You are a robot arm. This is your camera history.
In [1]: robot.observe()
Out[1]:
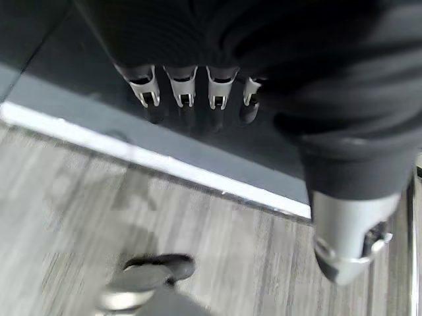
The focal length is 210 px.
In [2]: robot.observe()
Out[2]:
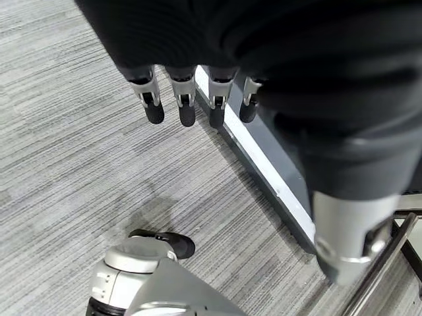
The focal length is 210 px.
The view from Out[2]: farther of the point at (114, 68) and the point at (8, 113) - The point at (114, 68).
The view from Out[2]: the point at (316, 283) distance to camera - 70 cm.
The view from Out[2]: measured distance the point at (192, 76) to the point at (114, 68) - 63 cm.
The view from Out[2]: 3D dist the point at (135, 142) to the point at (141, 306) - 51 cm.
